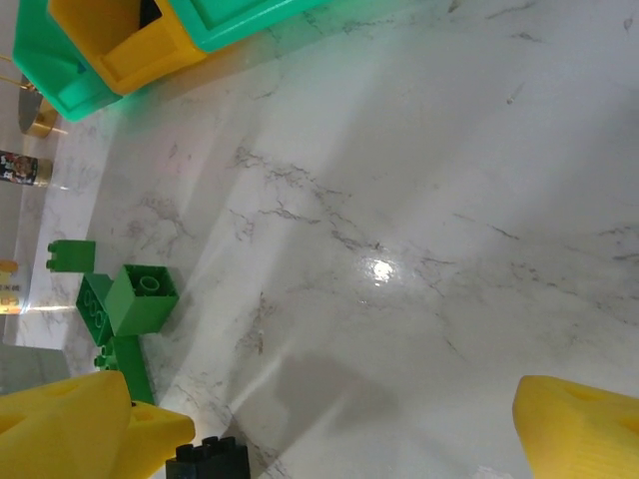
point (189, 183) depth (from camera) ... 11 in
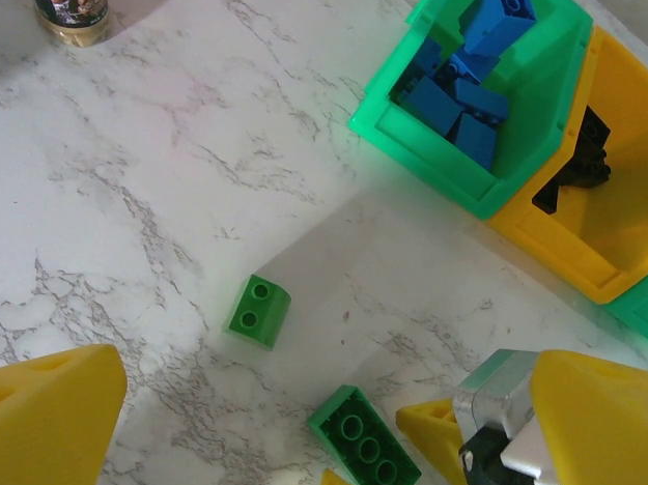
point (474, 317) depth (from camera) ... 12 in
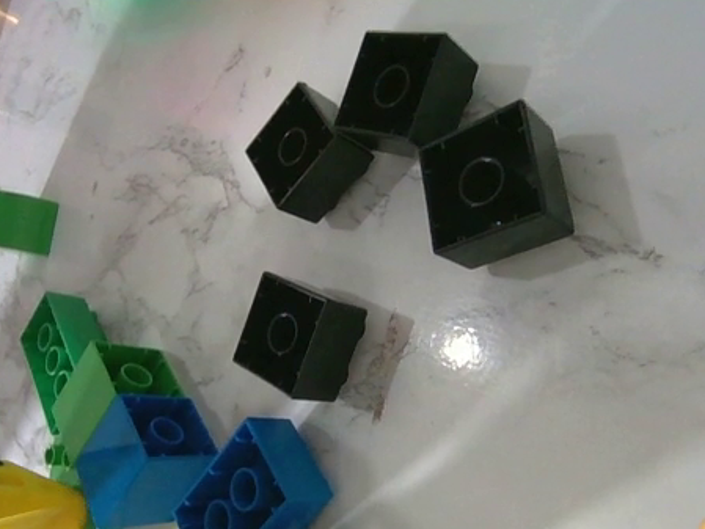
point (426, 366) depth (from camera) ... 7 in
